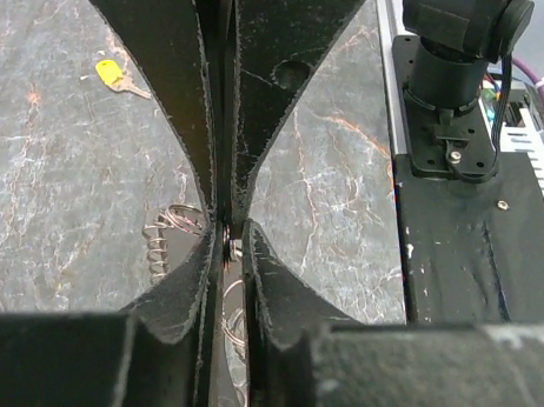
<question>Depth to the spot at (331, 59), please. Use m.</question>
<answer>About 0.502 meters</answer>
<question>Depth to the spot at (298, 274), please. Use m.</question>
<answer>About 0.346 meters</answer>
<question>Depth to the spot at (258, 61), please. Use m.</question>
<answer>About 0.088 meters</answer>
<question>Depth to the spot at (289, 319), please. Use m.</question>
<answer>About 0.079 meters</answer>
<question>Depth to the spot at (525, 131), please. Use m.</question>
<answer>About 0.433 meters</answer>
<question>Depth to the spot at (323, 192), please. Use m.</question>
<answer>About 0.392 meters</answer>
